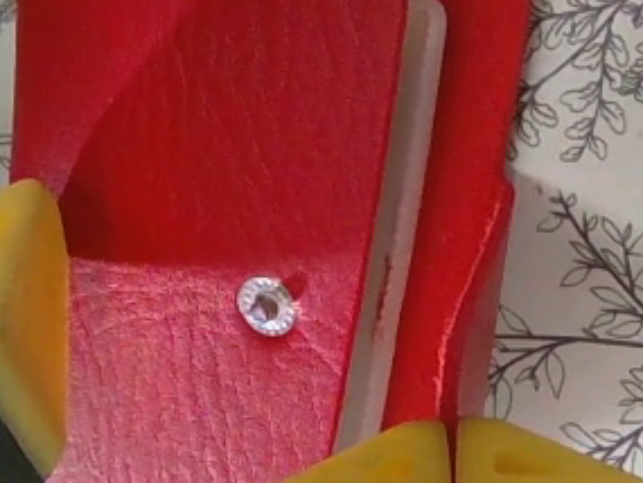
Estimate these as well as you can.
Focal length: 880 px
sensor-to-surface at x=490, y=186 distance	12 centimeters.
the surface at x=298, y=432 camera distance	14 centimeters.
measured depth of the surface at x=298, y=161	12 centimeters.
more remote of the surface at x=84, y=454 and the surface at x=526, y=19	The surface at x=84, y=454.
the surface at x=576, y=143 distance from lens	12 centimeters.
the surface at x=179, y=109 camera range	13 centimeters.
